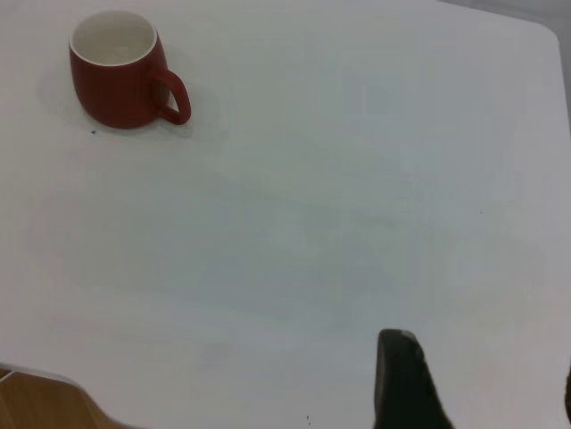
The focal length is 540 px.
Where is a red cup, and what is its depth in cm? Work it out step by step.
Pixel: (123, 80)
Opposite edges: (79, 98), (164, 56)
Size in the image = √((164 - 79)² + (98 - 56)²) = 95 px
Actual size ≈ 9.8 cm
Distance from the camera = focal length × actual size / size in the image = 540 × 9.8 / 95 = 55.7 cm
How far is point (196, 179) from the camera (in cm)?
56.0
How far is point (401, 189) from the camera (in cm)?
57.6
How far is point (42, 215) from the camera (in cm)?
52.3
